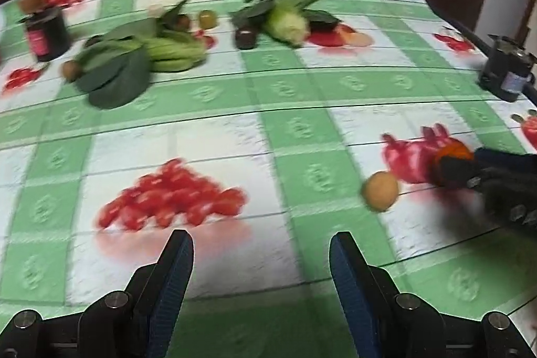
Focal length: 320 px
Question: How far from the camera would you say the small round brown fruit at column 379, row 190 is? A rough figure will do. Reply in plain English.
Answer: The small round brown fruit at column 379, row 190 appears at a camera distance of 19 centimetres.

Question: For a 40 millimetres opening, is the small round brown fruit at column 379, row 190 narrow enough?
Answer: yes

